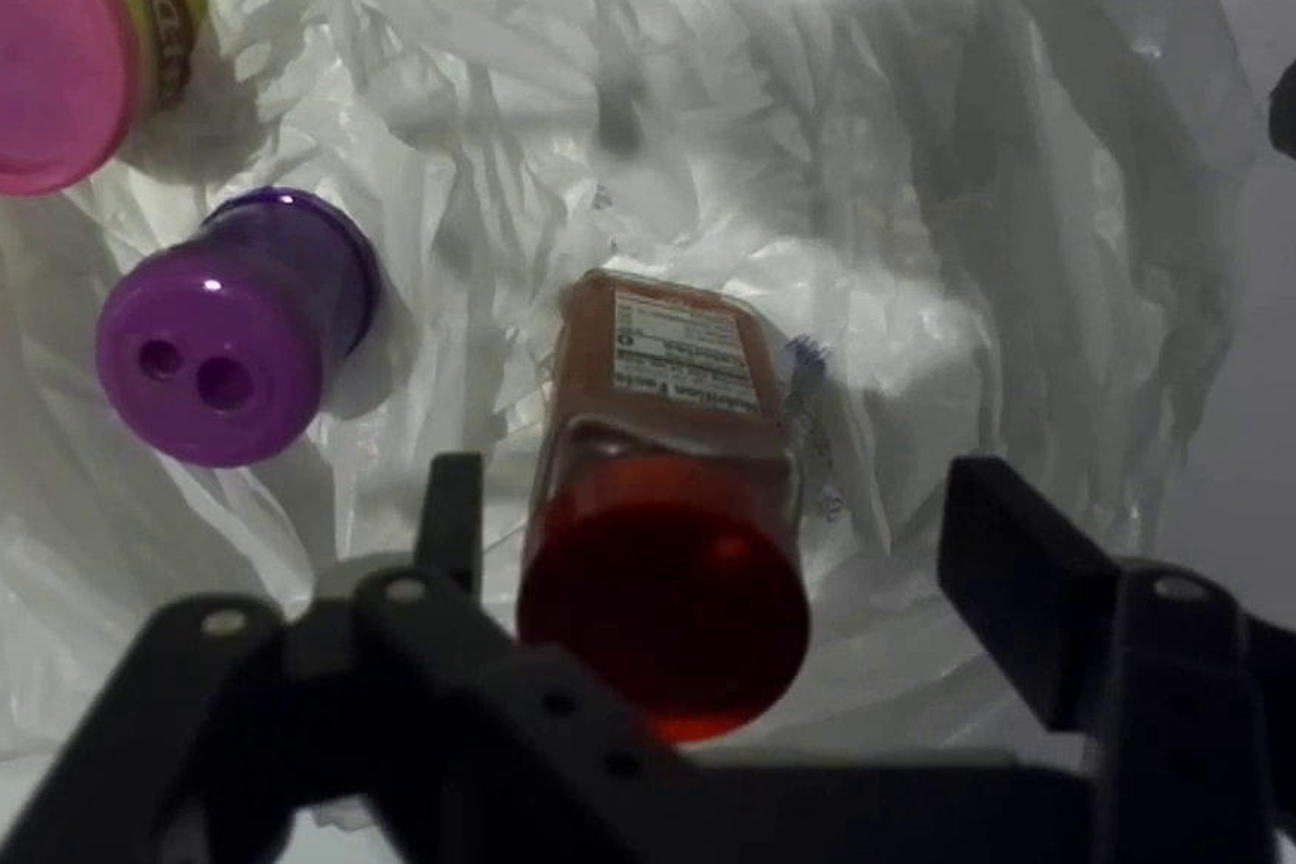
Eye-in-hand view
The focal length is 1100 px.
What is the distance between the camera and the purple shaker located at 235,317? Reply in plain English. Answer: Relative to the camera, the purple shaker located at 235,317 sits at a depth of 20.3 centimetres.
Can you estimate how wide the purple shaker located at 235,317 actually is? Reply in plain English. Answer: Side to side, the width of the purple shaker located at 235,317 is about 4.1 centimetres.
